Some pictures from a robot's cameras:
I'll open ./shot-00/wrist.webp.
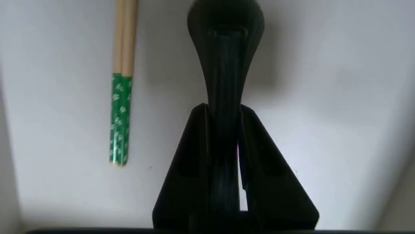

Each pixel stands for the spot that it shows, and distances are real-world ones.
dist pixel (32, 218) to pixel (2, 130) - 0.092m
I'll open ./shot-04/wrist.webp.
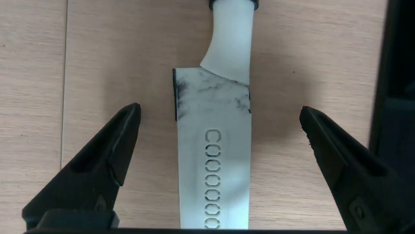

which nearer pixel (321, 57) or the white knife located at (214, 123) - the white knife located at (214, 123)
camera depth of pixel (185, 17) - 0.147m
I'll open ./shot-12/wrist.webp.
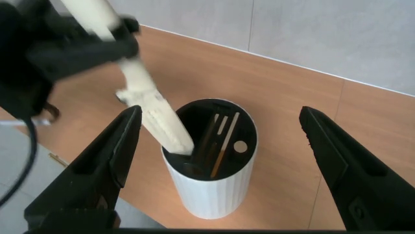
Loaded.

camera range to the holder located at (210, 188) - 0.321m
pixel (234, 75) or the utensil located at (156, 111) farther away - pixel (234, 75)
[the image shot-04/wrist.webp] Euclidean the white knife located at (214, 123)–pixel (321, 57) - 0.093m
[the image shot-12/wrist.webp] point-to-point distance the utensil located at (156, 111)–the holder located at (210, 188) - 0.148m
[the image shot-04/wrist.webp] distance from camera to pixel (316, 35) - 0.151m
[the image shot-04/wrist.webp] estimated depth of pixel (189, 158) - 0.132m
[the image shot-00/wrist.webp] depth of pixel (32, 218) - 0.204m
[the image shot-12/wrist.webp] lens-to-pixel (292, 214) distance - 0.433m
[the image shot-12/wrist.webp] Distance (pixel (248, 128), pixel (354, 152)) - 0.245m
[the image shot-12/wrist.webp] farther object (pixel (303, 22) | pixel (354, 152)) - pixel (303, 22)
